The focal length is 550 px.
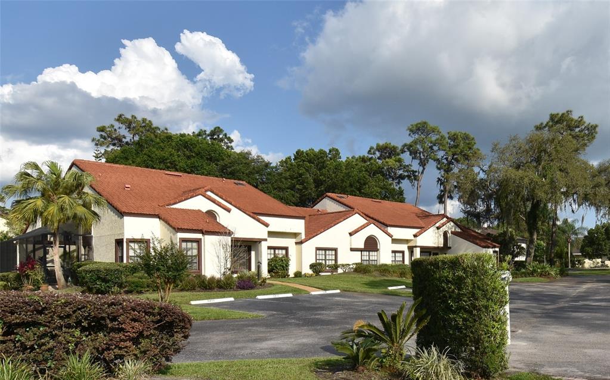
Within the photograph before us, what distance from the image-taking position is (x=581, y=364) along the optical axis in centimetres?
961

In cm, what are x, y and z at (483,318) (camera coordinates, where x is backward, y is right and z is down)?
(-843, 275, 198)

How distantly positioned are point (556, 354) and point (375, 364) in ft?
13.6

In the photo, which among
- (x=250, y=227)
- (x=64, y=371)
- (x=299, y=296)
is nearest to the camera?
(x=64, y=371)

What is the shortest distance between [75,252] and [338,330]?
22.5 m

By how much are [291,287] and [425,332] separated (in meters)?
19.2

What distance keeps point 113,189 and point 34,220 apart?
503 cm

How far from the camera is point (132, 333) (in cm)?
798

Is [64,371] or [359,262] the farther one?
[359,262]

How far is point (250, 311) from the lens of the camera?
1905 centimetres

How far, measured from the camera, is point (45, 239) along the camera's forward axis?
30688 millimetres

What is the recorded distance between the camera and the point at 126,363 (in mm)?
7816

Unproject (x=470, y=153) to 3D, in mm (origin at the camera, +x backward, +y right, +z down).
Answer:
(-66375, 20140, -4419)

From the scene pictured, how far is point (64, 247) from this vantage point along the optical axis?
3216 cm

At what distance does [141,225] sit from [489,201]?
28.1m

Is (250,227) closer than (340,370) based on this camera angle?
No

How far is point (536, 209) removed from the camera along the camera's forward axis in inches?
1699

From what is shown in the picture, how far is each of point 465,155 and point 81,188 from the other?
1962 inches

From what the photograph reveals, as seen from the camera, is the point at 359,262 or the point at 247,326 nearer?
the point at 247,326

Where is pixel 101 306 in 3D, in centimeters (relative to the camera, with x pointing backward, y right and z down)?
(-794, -295, 169)

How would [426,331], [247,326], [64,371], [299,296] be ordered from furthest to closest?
[299,296] > [247,326] > [426,331] > [64,371]

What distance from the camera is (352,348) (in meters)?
9.21

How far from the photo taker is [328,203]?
156 ft
